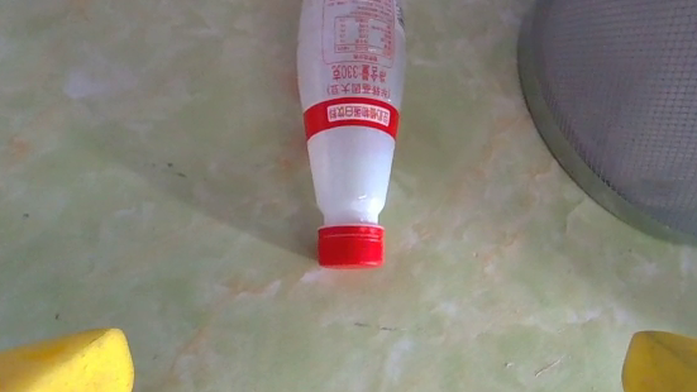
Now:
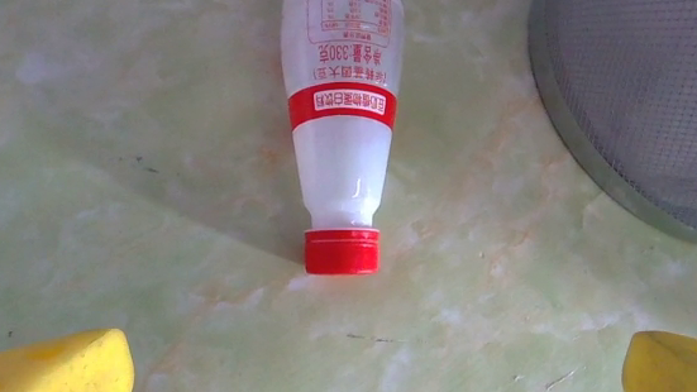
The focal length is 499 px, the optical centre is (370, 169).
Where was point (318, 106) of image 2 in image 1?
[331, 118]
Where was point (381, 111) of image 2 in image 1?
[386, 123]
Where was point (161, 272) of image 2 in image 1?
[189, 264]
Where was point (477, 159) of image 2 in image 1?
[471, 170]
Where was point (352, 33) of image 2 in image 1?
[361, 55]
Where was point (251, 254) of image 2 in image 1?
[269, 250]
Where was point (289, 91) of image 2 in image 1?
[304, 106]
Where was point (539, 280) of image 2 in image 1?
[527, 277]
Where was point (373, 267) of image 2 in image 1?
[379, 260]
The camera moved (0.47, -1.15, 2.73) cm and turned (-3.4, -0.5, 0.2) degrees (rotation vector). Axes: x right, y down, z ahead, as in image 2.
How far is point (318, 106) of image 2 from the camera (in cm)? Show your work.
In image 1: (331, 118)
Lens distortion: small
Corrected for the turn = (331, 118) rotated by (3.4, 0.5, -0.2) degrees = (335, 88)
Parallax in y = 88 - 106 = -18 px
Pixels from centre = 88 - 169 = -81 px
Depth = (focal length * move down - pixels from centre * move ahead) / parallax = (499 * (-1.15) - (-81) * 2.73) / (-18) = (-573.85 - (-221.13)) / (-18) = -352.72 / (-18) = 19.6 cm
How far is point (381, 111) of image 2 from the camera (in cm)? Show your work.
In image 1: (386, 123)
Lens distortion: small
Corrected for the turn = (386, 123) rotated by (3.4, 0.5, -0.2) degrees = (390, 93)
Parallax in y = 93 - 111 = -18 px
Pixels from centre = 93 - 169 = -76 px
Depth = (focal length * move down - pixels from centre * move ahead) / parallax = (499 * (-1.15) - (-76) * 2.73) / (-18) = (-573.85 - (-207.48)) / (-18) = -366.37 / (-18) = 20.4 cm
